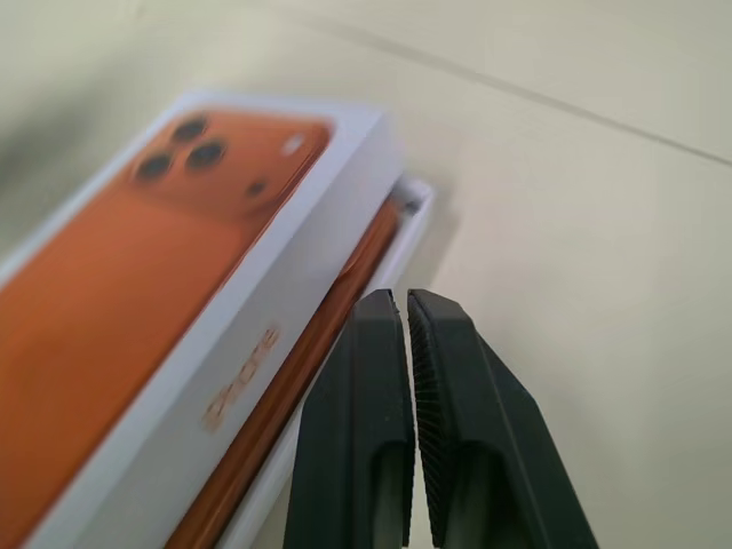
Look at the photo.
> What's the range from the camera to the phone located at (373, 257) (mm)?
Looks like 146mm.
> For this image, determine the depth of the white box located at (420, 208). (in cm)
Looks like 17.1cm.
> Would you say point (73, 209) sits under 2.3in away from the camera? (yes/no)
no
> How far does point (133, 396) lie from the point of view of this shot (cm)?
It's roughly 10.8cm from the lens.
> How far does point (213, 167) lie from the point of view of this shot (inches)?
That's 5.6in.
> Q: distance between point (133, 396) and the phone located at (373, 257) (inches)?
Looks like 3.1in.
